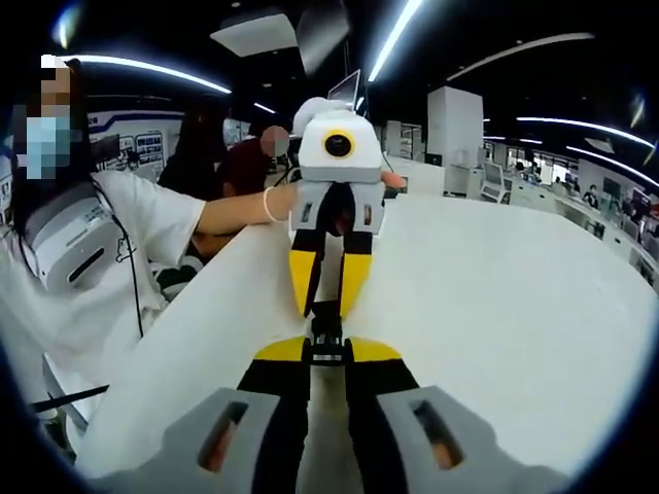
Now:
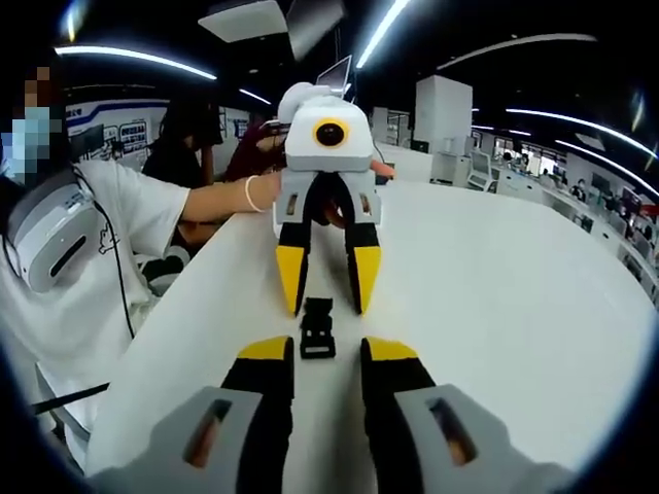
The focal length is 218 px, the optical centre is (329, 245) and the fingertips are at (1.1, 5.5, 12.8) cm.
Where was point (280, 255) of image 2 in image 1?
[292, 260]
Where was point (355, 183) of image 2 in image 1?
[364, 194]
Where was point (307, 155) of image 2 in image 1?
[318, 166]
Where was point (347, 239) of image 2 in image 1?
[345, 246]
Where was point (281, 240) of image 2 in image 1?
[294, 245]
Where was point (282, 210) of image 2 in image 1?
[297, 218]
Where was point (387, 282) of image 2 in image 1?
[392, 288]
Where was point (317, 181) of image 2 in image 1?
[331, 191]
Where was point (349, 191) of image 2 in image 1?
[355, 201]
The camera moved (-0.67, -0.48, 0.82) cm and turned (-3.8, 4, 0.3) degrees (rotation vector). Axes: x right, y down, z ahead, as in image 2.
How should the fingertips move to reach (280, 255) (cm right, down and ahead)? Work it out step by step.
Same point in image 1: (292, 260)
Lens distortion: small
Without the rotation = (292, 260) rotated by (3.8, -4, -0.3) degrees = (276, 246)
Disparity in y = 246 − 255 = -9 px, too small to triangulate
Depth by eye ≈ 16.0 cm
Right of the camera = (x − centre x) × depth ÷ focal length = (280 − 329) × 16.0 ÷ 218 = -3.6 cm
Down from the camera = (y − centre y) × depth ÷ focal length = (255 − 245) × 16.0 ÷ 218 = 0.7 cm
From the fingertips = (right, down, depth) − fingertips = (-3.6, 0.7, 16.0) − (1.1, 5.5, 12.8) = (-4.7, -4.8, 3.2) cm
If I closed now, would that point be between the fingertips? no
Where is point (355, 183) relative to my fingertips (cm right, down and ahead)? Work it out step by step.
Same point in image 1: (364, 194)
Lens distortion: small
Without the rotation = (364, 194) rotated by (3.8, -4, -0.3) degrees = (349, 179)
Disparity in x = 349 − 355 = -6 px, too small to triangulate
Depth by eye ≈ 18.7 cm
Right of the camera ≈ 2.3 cm
Down from the camera ≈ -5.5 cm
From the fingertips = (right, down, depth) − fingertips = (2.3, -5.5, 18.7) − (1.1, 5.5, 12.8) = (1.2, -11.0, 5.9) cm
If I closed now, would that point be between the fingertips? no
